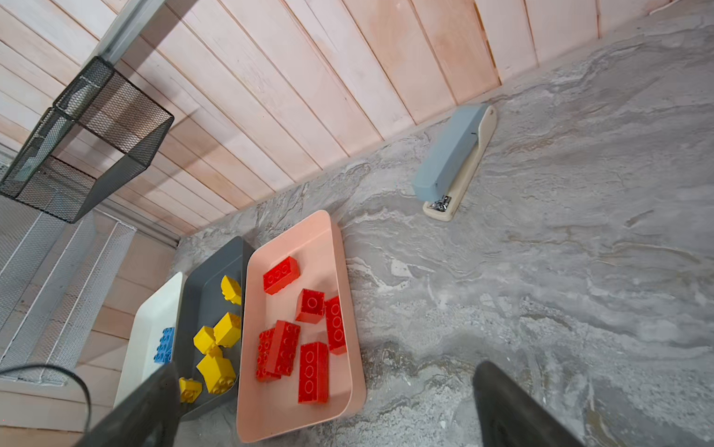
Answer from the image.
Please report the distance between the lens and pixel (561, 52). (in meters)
It's about 0.452 m away.

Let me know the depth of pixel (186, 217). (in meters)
Roughly 0.828 m.

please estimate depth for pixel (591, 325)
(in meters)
It's roughly 0.300 m from the lens.

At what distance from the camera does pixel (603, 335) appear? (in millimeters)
293 mm from the camera.

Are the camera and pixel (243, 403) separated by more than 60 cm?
No.

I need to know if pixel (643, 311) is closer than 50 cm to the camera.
Yes.

